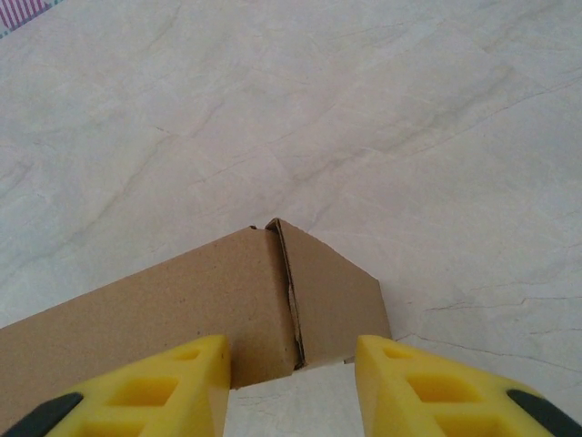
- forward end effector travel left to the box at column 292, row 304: 1.1cm
